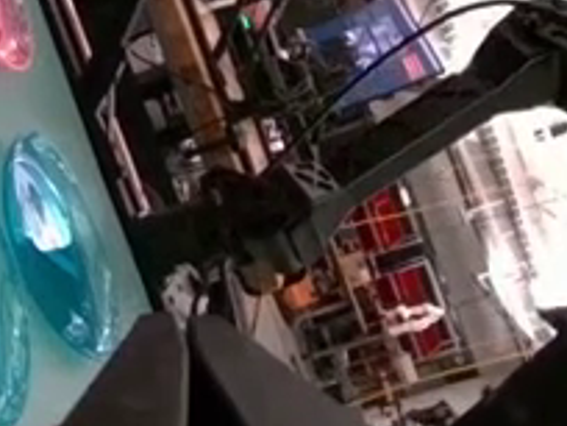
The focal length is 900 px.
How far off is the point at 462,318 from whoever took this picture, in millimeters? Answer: 4322mm
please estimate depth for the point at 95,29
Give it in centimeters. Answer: 78.8cm
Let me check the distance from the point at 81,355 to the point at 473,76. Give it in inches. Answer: 15.9in
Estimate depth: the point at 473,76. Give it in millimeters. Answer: 777mm
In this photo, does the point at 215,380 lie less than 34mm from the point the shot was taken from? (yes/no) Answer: No
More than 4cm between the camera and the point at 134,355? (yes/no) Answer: Yes
